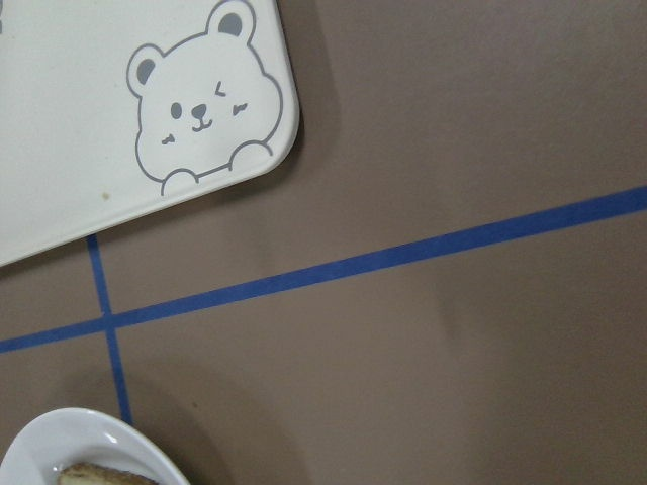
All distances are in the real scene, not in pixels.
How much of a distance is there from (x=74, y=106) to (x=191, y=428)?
0.804 feet

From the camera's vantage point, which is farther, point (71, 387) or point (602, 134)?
point (71, 387)

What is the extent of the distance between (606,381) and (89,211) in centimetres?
33.5

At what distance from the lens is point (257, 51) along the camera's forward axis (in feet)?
0.904

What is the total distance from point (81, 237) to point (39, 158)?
7.5 centimetres

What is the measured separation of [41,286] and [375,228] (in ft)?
0.911

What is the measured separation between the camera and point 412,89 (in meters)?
0.242

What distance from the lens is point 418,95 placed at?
0.241m

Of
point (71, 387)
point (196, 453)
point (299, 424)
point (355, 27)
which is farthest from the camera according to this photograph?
point (71, 387)

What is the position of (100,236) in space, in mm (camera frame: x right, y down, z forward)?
(-162, -3, 338)

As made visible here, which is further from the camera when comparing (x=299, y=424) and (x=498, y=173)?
(x=299, y=424)

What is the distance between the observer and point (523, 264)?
223mm

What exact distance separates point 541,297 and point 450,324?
0.148 feet

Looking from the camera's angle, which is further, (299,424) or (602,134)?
(299,424)

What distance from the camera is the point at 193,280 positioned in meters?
0.305

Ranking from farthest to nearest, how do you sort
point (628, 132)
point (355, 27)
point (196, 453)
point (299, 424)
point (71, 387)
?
point (71, 387) > point (196, 453) > point (299, 424) > point (355, 27) > point (628, 132)

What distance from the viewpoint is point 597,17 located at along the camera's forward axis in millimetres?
207

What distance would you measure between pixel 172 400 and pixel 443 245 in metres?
0.209

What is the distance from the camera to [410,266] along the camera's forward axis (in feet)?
0.806

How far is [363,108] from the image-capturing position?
0.253 meters

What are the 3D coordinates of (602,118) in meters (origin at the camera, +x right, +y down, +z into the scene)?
(0.124, -0.055, 0.208)

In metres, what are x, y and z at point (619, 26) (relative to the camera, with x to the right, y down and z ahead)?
(0.129, -0.094, 0.204)

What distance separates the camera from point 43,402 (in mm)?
371
